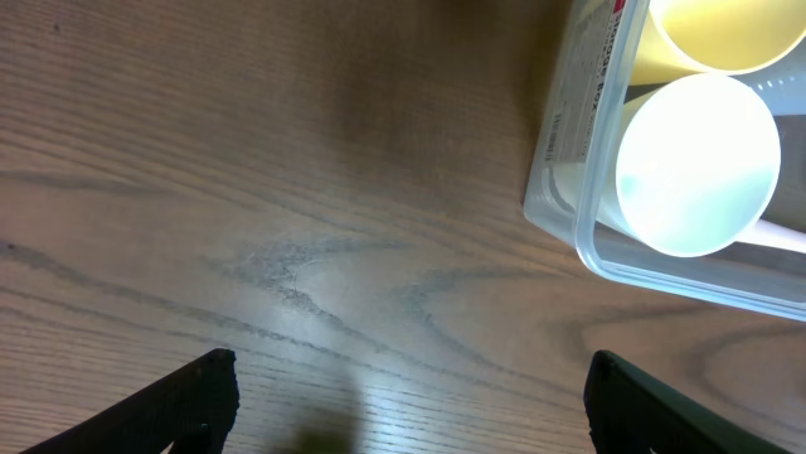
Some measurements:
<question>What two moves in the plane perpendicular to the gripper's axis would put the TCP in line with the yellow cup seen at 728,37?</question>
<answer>6.0 in right, 2.8 in up.</answer>
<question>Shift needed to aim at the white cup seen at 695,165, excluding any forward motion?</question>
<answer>5.1 in right, 0.7 in up.</answer>
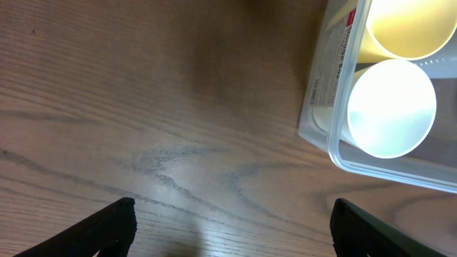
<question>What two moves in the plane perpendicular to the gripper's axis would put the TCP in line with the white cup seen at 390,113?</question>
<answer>5.2 in right, 0.1 in up.</answer>
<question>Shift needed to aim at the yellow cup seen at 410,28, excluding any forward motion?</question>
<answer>6.1 in right, 2.5 in up.</answer>
